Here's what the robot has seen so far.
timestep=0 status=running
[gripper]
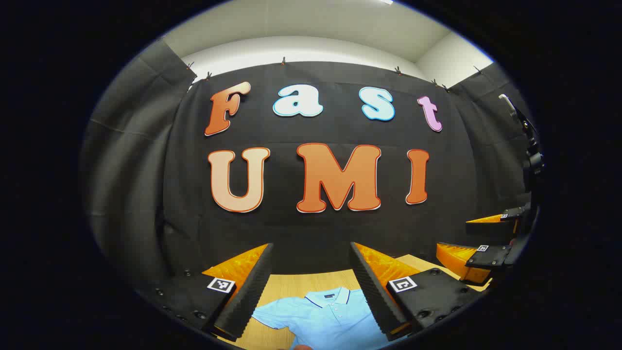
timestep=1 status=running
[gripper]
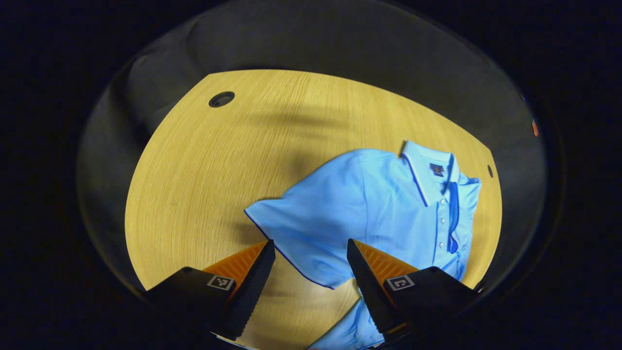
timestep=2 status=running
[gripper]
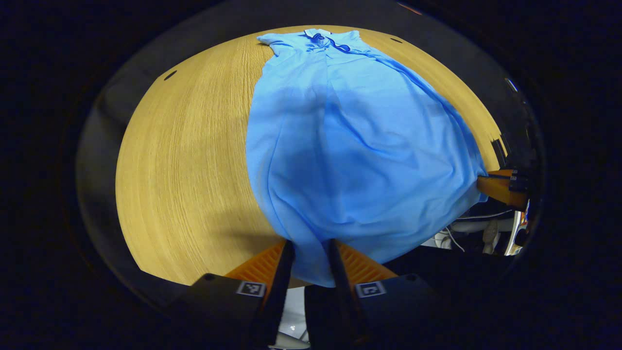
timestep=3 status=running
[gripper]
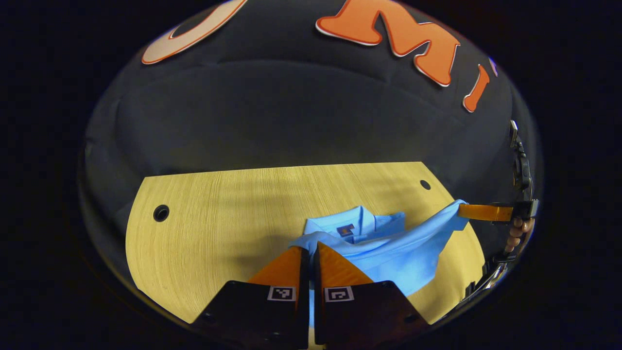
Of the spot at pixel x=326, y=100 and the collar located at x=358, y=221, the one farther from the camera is the collar located at x=358, y=221.
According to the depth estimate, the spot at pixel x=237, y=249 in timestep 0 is 640 millimeters from the camera.
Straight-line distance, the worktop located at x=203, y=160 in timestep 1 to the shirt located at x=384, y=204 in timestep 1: 276 millimeters.
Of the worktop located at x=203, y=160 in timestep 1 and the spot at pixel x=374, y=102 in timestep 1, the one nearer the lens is the worktop located at x=203, y=160 in timestep 1.
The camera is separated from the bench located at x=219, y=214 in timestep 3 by 300 millimeters.
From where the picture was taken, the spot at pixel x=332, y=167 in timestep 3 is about 481 millimeters away.
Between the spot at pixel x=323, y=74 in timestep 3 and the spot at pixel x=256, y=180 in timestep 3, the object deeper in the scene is the spot at pixel x=256, y=180 in timestep 3.
